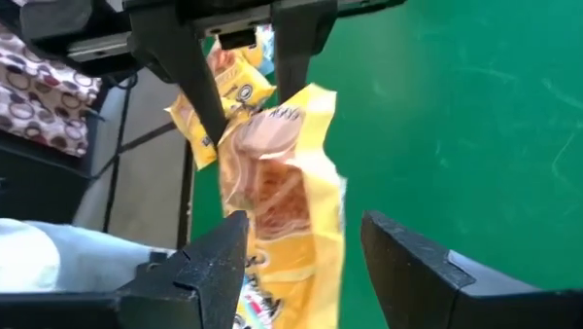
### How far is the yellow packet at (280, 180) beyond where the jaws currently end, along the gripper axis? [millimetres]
~17 millimetres

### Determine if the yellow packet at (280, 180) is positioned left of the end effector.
yes

